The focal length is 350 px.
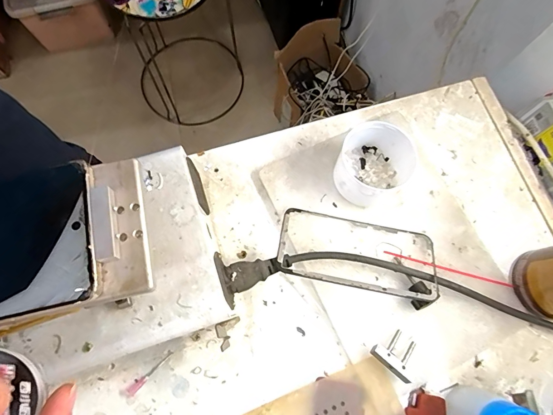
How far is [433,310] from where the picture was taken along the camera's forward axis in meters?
0.31

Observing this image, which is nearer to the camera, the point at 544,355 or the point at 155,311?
the point at 155,311

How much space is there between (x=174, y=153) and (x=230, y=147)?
101mm

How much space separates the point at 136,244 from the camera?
182 millimetres

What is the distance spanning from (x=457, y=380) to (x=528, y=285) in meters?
0.10

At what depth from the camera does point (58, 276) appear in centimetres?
16.8

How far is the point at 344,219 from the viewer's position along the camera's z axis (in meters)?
0.34

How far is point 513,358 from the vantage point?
31.2 centimetres

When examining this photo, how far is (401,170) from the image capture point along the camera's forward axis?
1.136 ft

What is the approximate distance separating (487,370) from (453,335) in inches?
1.63

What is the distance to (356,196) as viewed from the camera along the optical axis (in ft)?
1.12

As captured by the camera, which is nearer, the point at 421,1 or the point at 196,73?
the point at 421,1

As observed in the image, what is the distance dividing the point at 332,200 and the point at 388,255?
7.3 cm

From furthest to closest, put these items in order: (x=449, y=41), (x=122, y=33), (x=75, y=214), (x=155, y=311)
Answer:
1. (x=122, y=33)
2. (x=449, y=41)
3. (x=155, y=311)
4. (x=75, y=214)

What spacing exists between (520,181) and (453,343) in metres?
0.18

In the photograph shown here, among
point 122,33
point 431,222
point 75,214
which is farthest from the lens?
point 122,33

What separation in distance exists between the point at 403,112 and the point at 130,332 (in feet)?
1.07

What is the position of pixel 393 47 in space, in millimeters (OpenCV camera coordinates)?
(307, -420, 925)

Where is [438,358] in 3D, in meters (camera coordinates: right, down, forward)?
(0.141, 0.131, 0.307)

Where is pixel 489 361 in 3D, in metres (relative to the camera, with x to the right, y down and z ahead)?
(0.187, 0.135, 0.310)

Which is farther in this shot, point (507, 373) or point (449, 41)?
point (449, 41)

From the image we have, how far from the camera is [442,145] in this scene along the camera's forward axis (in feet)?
1.20

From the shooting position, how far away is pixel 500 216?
0.35m
